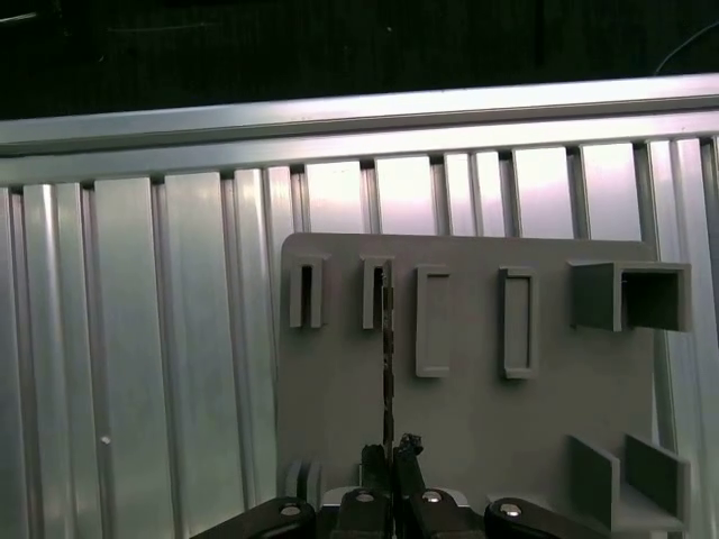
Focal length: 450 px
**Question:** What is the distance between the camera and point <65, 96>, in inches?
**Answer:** Its depth is about 42.0 inches.

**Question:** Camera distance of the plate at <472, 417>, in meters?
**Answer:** Looks like 0.244 meters.

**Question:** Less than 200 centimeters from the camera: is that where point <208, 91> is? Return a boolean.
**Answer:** true

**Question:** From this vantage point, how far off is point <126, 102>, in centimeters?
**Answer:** Maybe 107.1 centimeters.

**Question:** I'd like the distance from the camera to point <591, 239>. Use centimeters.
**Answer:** About 25.0 centimeters from the camera.

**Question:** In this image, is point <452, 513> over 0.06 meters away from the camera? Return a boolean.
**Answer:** true

